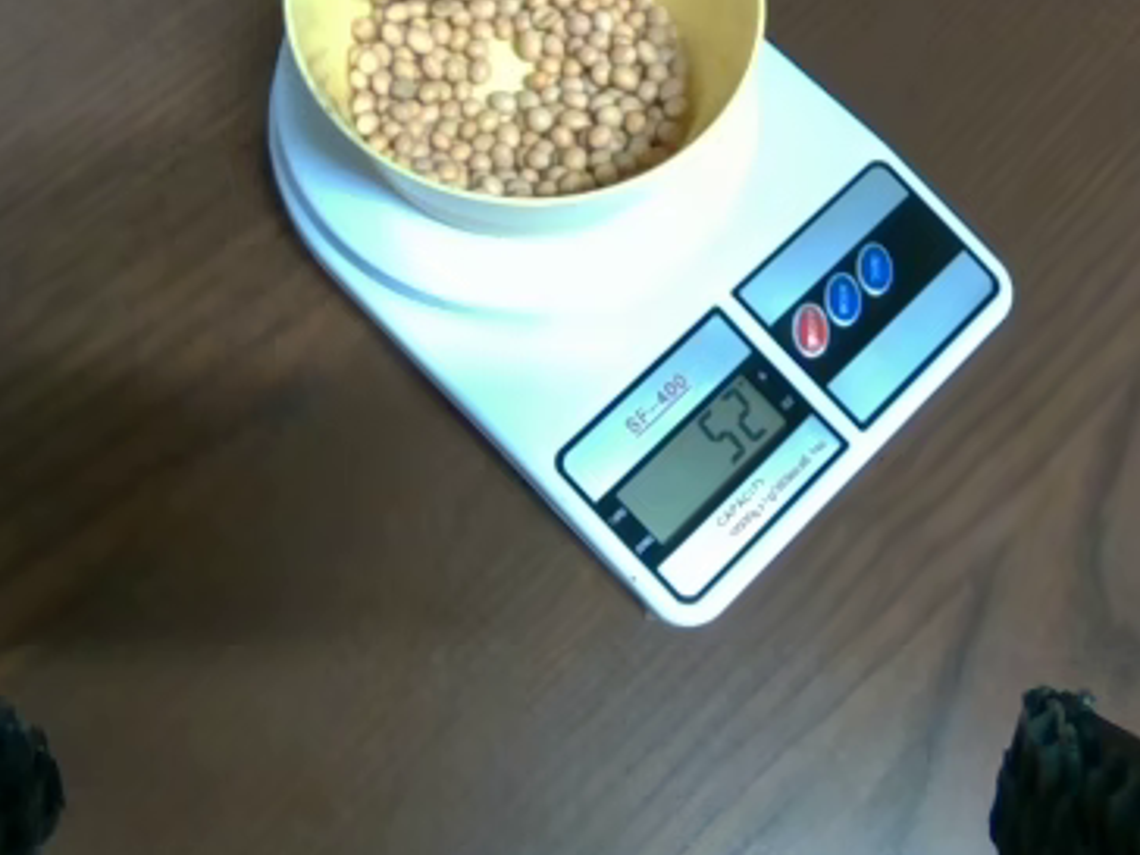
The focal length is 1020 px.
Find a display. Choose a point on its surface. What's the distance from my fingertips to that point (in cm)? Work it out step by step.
Where the fingertips would meet: at (521, 767), depth ≈ 9.5 cm
Display: at (737, 424), depth ≈ 28.8 cm
Forward = object depth − fingertip depth = 28.8 − 9.5 = 19.3 cm
Right of the fingertips ≈ 5.9 cm
Down from the fingertips ≈ -2.9 cm
Total distance = √(forward² + right² + down²) = √(19.3² + 5.9² + (-2.9)²) = 20.4 cm
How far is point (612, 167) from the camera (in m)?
0.279
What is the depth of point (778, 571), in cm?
29.3
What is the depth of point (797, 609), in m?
0.290
